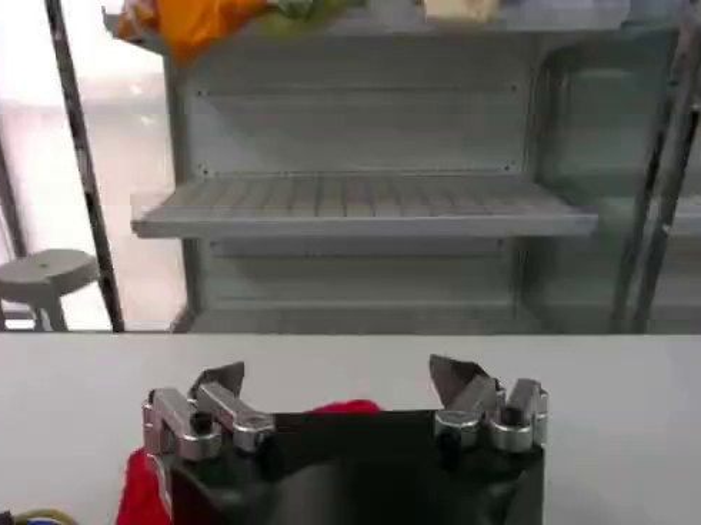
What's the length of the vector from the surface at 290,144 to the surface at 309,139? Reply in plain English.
I get 5.0 cm.
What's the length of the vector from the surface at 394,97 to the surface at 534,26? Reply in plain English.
I get 42.2 cm.
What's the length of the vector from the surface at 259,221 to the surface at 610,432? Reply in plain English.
I get 73.8 cm.
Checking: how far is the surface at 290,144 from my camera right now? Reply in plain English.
Somewhere near 122.0 cm.
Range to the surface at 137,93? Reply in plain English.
The surface at 137,93 sits about 136.2 cm away.
